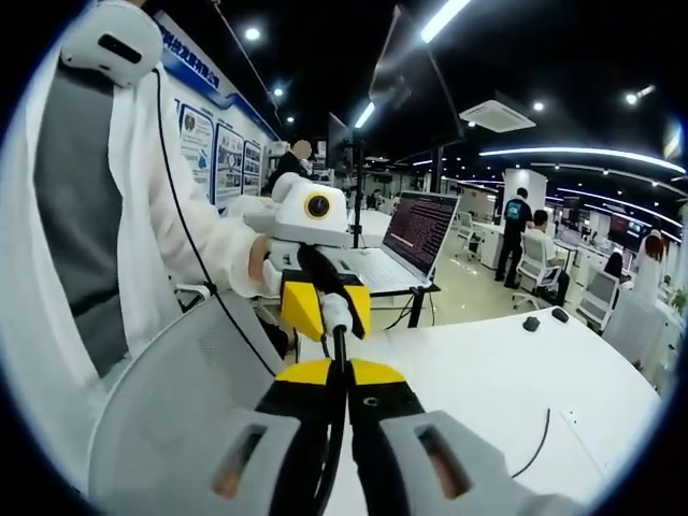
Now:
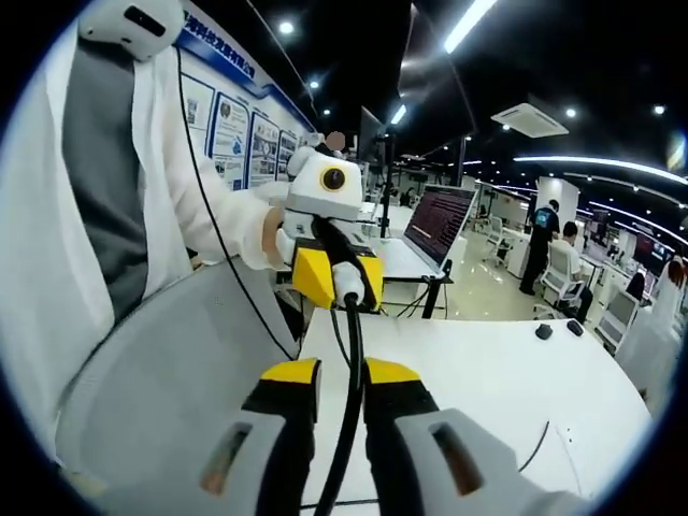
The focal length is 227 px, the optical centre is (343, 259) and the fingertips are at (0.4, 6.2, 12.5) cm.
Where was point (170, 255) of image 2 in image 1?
[151, 289]
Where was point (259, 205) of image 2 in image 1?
[247, 234]
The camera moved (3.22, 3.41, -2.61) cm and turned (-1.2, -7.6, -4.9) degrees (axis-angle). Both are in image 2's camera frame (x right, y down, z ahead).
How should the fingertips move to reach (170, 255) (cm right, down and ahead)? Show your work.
Match in image 1: (151, 289)
Lens distortion: too large to triangulate
Depth ≈ 23.5 cm
Right of the camera ≈ -22.7 cm
Down from the camera ≈ -0.5 cm
From the fingertips = (right, down, depth) - fingertips = (-22.7, -0.5, 23.5) - (0.4, 6.2, 12.5) = (-23.1, -6.7, 11.0) cm
Is that point where the fingertips would close? no
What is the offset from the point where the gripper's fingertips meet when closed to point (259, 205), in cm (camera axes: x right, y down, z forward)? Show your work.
Match in image 1: (247, 234)
Lens distortion: too large to triangulate
Depth ≈ 31.0 cm
Right of the camera ≈ -12.2 cm
Down from the camera ≈ -7.8 cm
From the fingertips = (right, down, depth) - fingertips = (-12.2, -7.8, 31.0) - (0.4, 6.2, 12.5) = (-12.6, -14.0, 18.5) cm
Is that point where the fingertips would close? no
